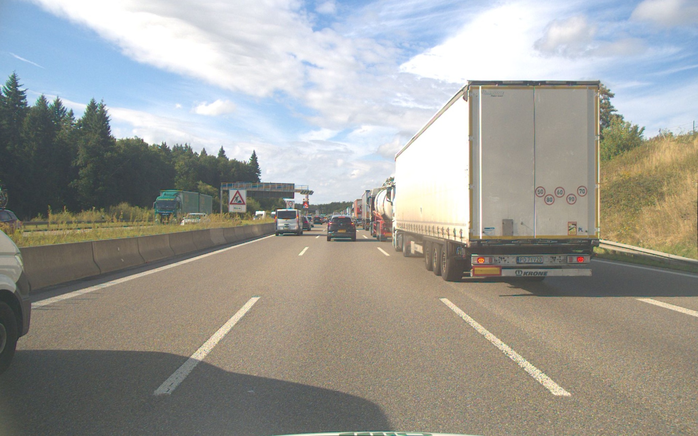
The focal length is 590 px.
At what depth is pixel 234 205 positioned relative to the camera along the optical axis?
139 feet

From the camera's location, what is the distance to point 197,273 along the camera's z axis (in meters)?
15.7

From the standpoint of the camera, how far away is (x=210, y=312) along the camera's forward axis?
30.6 feet

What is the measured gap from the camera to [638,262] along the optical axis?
64.8ft

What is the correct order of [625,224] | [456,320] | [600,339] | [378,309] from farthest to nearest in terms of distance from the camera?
[625,224] → [378,309] → [456,320] → [600,339]

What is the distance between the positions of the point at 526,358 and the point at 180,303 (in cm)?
625

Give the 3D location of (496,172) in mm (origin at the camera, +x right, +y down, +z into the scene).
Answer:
(2693, -760, 11180)

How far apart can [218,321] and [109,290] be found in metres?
4.73

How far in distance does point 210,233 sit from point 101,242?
13334 mm

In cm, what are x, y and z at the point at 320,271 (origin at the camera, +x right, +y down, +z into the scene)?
(-94, 150, 1625)

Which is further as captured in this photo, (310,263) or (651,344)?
(310,263)

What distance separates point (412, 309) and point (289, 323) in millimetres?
2318

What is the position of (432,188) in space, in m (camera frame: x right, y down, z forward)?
(2.08, -0.67, 15.66)

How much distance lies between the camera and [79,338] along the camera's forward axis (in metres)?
7.28

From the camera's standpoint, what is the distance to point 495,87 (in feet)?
37.0

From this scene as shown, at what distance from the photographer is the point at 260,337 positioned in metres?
7.43

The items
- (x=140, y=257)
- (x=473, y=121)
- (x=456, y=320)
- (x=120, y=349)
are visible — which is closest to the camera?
(x=120, y=349)

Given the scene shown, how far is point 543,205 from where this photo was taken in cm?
1124

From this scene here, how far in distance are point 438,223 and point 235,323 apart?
7.50 meters

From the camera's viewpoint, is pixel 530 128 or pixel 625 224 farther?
pixel 625 224

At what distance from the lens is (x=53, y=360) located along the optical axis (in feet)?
20.7

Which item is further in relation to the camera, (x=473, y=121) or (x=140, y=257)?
(x=140, y=257)

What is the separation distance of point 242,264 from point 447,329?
11.7 metres
